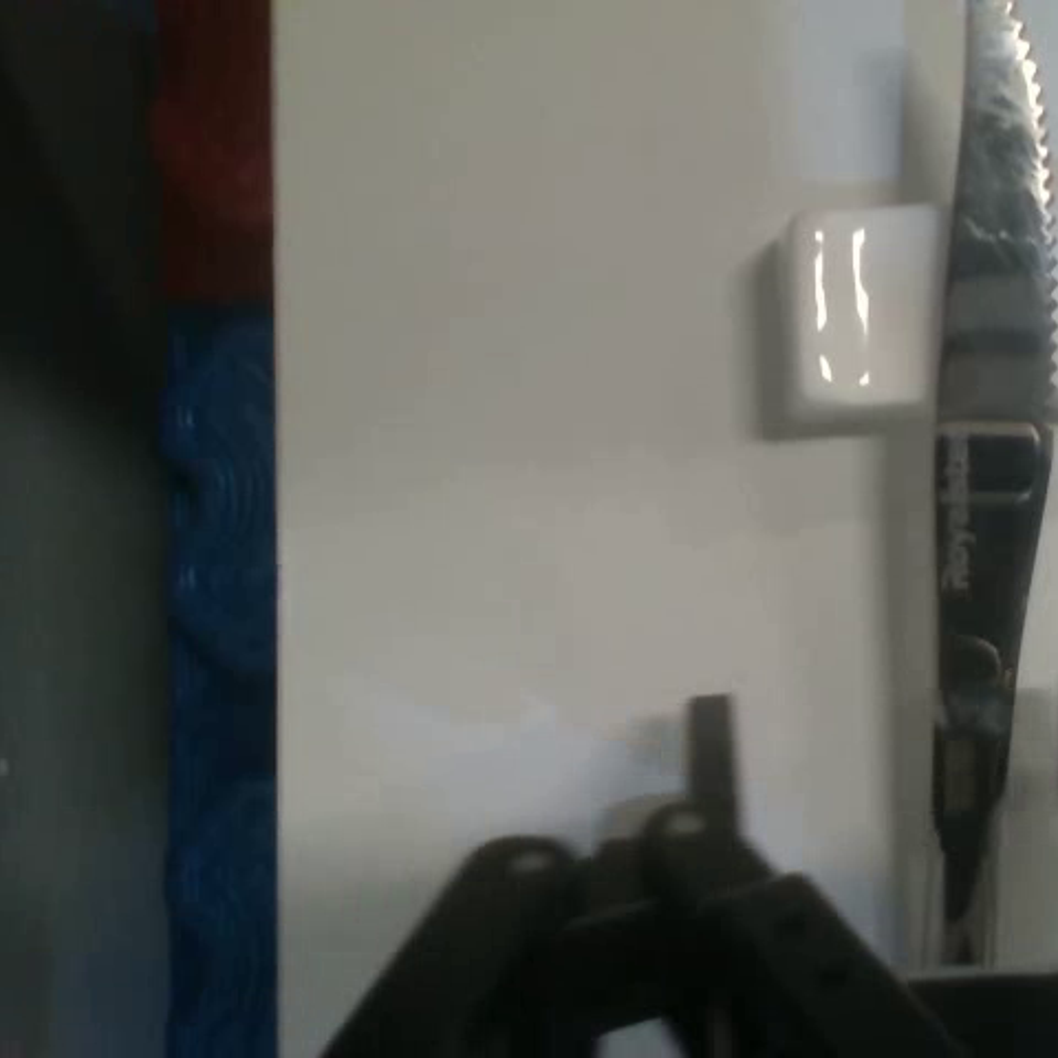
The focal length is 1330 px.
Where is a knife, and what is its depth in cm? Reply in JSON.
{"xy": [997, 342], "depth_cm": 19.8}
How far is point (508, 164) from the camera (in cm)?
22.3
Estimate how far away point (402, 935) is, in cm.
21.7
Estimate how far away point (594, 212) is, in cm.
22.1
